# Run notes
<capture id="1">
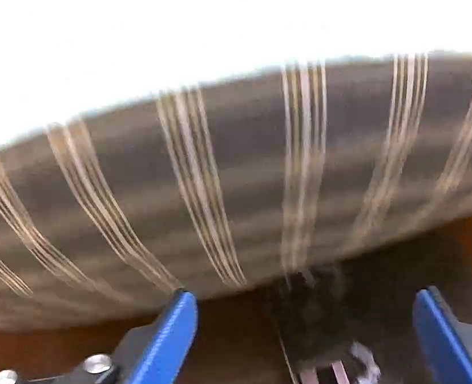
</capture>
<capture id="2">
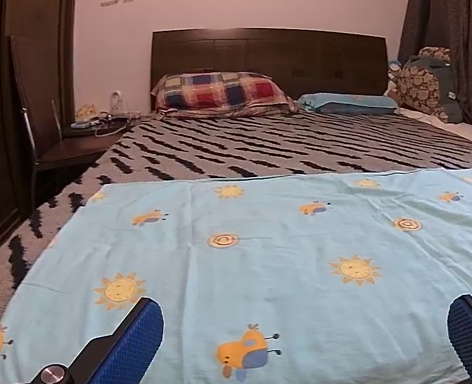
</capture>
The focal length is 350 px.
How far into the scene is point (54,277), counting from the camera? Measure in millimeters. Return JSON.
{"result_mm": 405}
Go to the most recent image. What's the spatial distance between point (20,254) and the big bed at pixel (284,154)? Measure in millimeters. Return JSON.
{"result_mm": 743}
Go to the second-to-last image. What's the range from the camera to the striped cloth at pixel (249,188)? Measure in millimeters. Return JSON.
{"result_mm": 136}
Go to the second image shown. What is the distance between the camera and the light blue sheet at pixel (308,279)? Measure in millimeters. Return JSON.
{"result_mm": 394}
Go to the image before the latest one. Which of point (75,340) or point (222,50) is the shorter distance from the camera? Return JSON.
{"result": "point (222,50)"}
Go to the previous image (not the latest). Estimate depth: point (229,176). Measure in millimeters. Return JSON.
{"result_mm": 128}
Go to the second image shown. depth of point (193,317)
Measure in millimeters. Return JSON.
{"result_mm": 342}
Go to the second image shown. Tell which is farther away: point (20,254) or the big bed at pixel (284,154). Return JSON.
{"result": "big bed at pixel (284,154)"}
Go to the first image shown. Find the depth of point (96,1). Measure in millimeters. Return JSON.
{"result_mm": 87}
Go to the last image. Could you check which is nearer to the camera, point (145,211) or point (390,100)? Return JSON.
{"result": "point (145,211)"}
